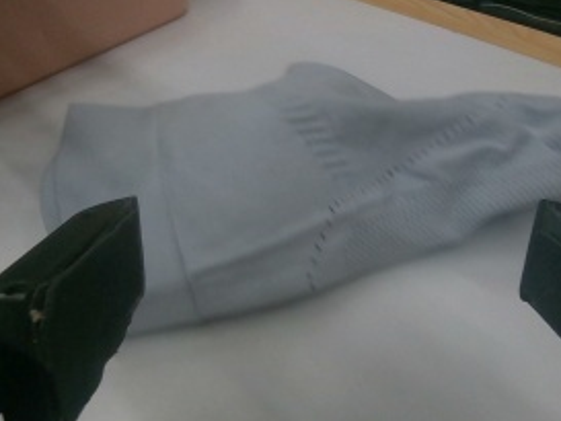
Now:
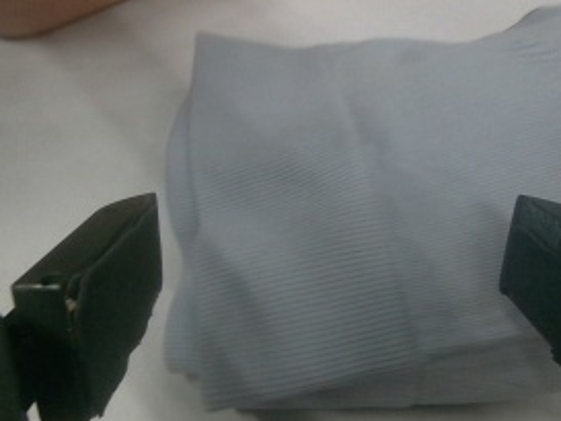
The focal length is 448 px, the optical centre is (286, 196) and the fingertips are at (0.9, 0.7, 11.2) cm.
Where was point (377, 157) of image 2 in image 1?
[170, 177]
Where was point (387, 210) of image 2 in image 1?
[174, 209]
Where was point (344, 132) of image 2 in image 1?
[151, 165]
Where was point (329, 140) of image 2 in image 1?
[142, 171]
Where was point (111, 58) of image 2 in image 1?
[18, 129]
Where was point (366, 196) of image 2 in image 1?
[163, 208]
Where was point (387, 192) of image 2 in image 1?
[176, 203]
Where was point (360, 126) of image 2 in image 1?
[162, 158]
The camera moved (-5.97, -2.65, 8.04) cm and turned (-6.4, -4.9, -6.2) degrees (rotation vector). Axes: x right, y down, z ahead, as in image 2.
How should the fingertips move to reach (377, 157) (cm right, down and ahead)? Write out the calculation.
Match in image 1: (170, 177)
Lens distortion: small
Corrected for the turn = (170, 177) rotated by (6.4, 4.9, 6.2) degrees = (214, 117)
Disparity in x = 214 - 377 = -163 px
Pixels from centre = 214 - 286 = -72 px
Depth = (focal length * move right - pixels from centre * move ahead) / disparity = (448 * (-5.97) - (-72) * 8.04) / (-163) = (-2674.56 - (-578.88)) / (-163) = -2095.68 / (-163) = 12.9 cm
Right of the camera = (x - centre x) * depth / focal length = (377 - 286) * 12.9 / 448 = 2.6 cm
Down from the camera = (y - centre y) * depth / focal length = (157 - 196) * 12.9 / 448 = -1.1 cm
Offset = (right, down, depth) - fingertips = (2.6, -1.1, 12.9) - (0.9, 0.7, 11.2) = (1.7, -1.8, 1.7) cm
Between the fingers? no
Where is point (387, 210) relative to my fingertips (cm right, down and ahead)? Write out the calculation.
Match in image 1: (174, 209)
Lens distortion: small
Corrected for the turn = (174, 209) rotated by (6.4, 4.9, 6.2) degrees = (215, 149)
Disparity in x = 215 - 387 = -172 px
Pixels from centre = 215 - 286 = -71 px
Depth = (focal length * move right - pixels from centre * move ahead) / disparity = (448 * (-5.97) - (-71) * 8.04) / (-172) = (-2674.56 - (-570.84)) / (-172) = -2103.72 / (-172) = 12.2 cm
Right of the camera = (x - centre x) * depth / focal length = (387 - 286) * 12.2 / 448 = 2.8 cm
Down from the camera = (y - centre y) * depth / focal length = (210 - 196) * 12.2 / 448 = 0.4 cm
Offset = (right, down, depth) - fingertips = (2.8, 0.4, 12.2) - (0.9, 0.7, 11.2) = (1.9, -0.3, 1.0) cm
Between the fingers? maybe
